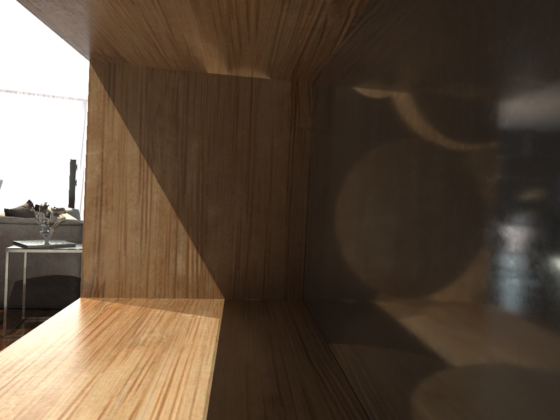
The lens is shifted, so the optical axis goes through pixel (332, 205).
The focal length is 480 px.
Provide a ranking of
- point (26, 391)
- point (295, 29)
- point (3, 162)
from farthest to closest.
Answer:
point (3, 162), point (295, 29), point (26, 391)

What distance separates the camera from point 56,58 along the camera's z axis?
19.6ft

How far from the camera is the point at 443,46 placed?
22cm

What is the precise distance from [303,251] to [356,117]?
29cm

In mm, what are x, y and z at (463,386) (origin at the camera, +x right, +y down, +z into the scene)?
(49, 69, 182)

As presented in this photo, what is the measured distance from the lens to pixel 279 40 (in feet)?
1.49

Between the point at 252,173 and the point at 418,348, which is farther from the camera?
the point at 252,173

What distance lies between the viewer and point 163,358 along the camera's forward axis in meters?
0.39

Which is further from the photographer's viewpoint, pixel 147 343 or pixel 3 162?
pixel 3 162

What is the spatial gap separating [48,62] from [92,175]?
267 inches

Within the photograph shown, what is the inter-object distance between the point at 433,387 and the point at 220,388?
0.61 ft

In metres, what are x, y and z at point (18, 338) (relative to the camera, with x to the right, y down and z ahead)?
(-1.96, 0.83, 3.01)

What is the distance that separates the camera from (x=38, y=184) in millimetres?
8550

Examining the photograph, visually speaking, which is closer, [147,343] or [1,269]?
[147,343]

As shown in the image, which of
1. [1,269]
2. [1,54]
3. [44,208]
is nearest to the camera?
[44,208]

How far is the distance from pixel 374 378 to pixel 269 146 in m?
0.38

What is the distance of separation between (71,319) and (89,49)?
0.29 meters

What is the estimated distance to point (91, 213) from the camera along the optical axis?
0.58 m

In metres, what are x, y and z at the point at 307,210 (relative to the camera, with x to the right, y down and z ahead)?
(-0.03, 0.01, 0.63)

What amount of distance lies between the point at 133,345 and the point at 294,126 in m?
0.33

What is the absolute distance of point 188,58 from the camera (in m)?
0.54

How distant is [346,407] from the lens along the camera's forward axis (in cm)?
32

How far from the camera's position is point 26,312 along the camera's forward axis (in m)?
3.59
